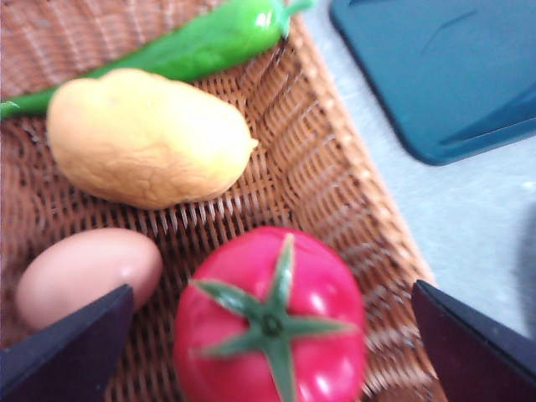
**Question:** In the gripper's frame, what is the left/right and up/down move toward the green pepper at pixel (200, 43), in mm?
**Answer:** left 41, up 79

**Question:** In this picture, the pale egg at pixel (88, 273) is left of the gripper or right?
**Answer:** left

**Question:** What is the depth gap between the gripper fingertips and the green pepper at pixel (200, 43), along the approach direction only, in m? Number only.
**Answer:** 0.120

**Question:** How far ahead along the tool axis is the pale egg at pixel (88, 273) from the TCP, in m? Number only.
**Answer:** 0.035

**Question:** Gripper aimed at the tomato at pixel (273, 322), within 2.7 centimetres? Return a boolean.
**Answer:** true

